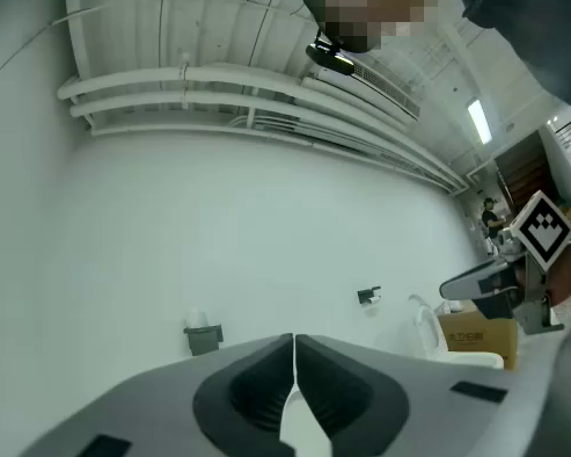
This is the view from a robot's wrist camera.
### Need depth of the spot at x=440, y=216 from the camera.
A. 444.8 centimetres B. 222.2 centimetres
B. 222.2 centimetres

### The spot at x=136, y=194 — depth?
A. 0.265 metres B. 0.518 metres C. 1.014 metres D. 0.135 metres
C. 1.014 metres

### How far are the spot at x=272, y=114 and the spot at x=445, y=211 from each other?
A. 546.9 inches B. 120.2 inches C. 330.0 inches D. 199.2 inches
B. 120.2 inches

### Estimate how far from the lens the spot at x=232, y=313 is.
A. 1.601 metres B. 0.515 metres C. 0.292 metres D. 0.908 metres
D. 0.908 metres

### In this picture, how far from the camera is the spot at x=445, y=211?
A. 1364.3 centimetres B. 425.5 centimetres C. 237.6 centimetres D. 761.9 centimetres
C. 237.6 centimetres

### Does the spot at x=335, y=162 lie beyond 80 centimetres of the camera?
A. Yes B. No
A. Yes

